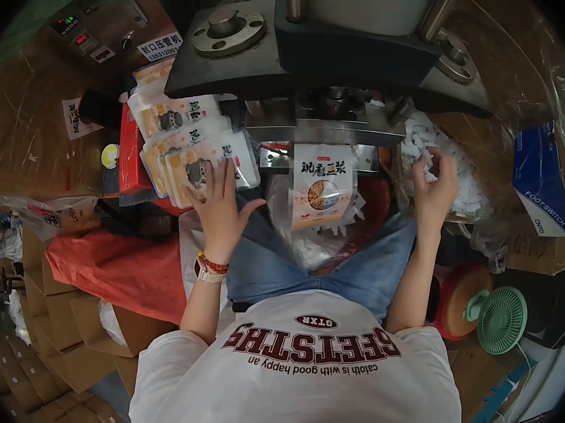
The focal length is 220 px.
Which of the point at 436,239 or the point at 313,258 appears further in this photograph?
the point at 313,258

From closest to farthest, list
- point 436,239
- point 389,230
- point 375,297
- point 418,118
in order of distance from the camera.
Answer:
point 436,239
point 418,118
point 375,297
point 389,230

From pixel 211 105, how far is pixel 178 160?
0.406 feet

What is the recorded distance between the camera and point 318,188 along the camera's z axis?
33.4 cm

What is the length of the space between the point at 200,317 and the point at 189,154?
0.994 feet

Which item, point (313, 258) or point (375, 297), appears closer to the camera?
point (375, 297)

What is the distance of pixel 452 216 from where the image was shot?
29.7 cm

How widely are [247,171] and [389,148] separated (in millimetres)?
271

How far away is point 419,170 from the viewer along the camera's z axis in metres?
0.262

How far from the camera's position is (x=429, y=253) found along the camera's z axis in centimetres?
27.0

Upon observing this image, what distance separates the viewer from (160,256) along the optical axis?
29.05 inches

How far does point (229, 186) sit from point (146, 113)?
0.239 m

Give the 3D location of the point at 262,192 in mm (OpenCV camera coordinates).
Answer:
(-57, -55, 620)

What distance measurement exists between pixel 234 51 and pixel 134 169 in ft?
1.166

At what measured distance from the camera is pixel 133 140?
1.177ft

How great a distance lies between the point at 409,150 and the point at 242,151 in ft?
0.995

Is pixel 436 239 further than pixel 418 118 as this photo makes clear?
No

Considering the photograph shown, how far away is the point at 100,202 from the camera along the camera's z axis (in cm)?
80.7

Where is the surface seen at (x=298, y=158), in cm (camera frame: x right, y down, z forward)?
(2.6, -8.4, 33.8)

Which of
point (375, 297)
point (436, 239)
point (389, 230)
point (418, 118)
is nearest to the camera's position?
point (436, 239)

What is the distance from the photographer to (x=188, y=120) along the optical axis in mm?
375

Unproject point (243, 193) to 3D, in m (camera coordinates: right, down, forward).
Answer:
(-0.109, -0.051, 0.607)

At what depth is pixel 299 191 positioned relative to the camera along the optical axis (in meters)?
0.338
